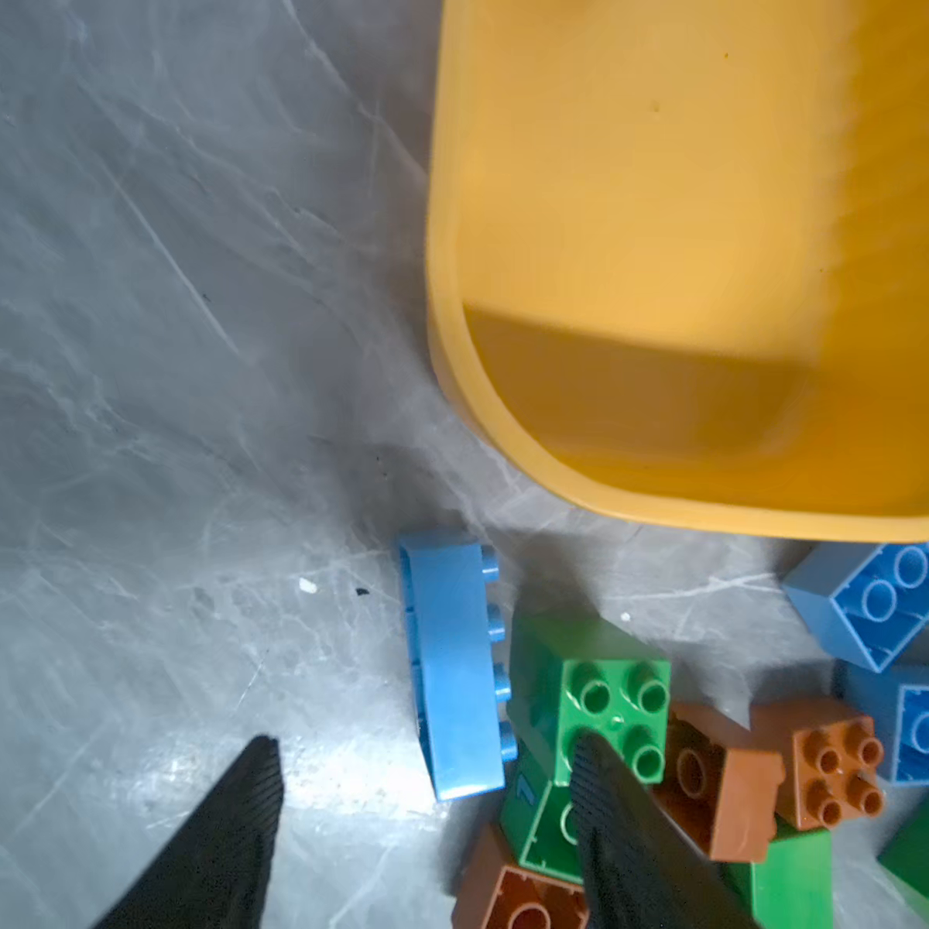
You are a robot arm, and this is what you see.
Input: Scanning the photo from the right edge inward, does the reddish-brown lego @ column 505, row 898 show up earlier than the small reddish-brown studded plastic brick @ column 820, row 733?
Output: no
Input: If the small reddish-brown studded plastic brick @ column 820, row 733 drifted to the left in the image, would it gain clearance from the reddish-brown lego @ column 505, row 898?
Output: no
